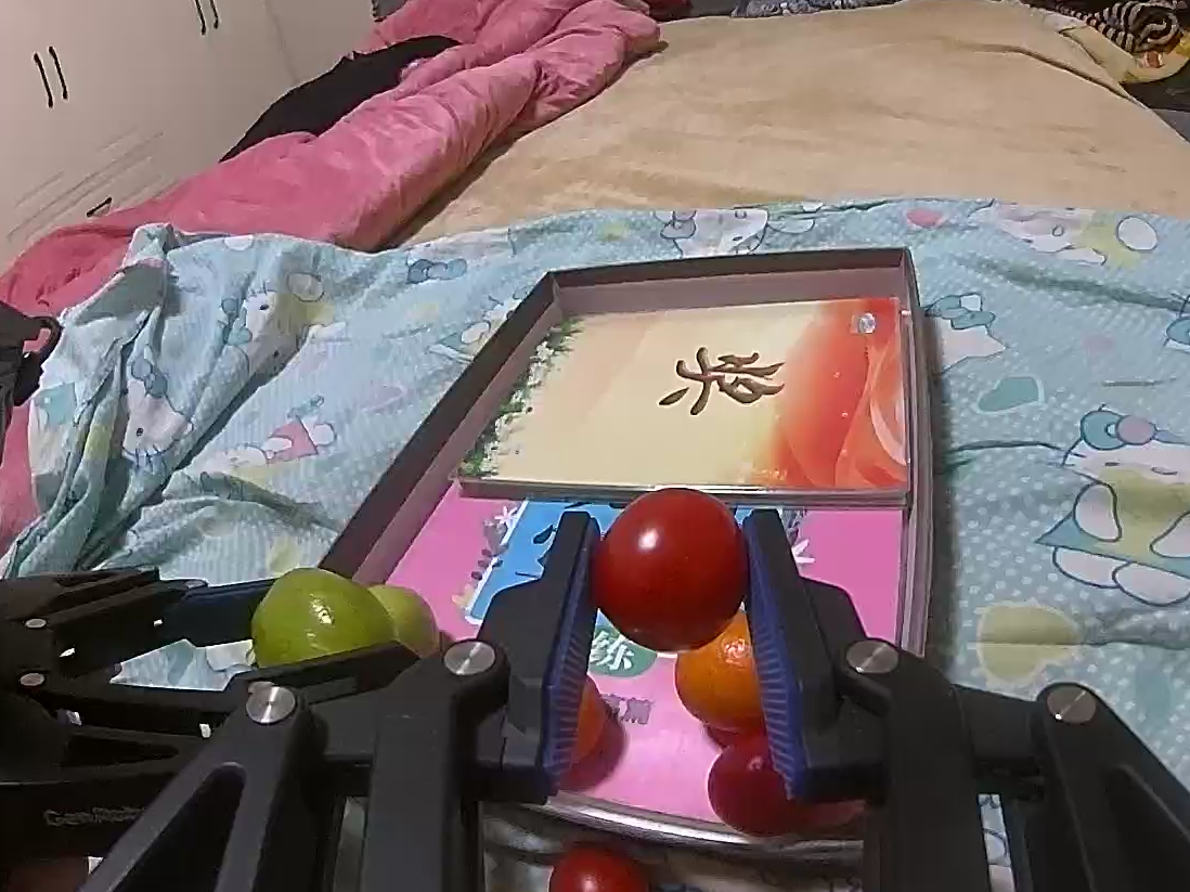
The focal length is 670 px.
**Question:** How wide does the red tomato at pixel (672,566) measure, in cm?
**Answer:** Around 2.6 centimeters across.

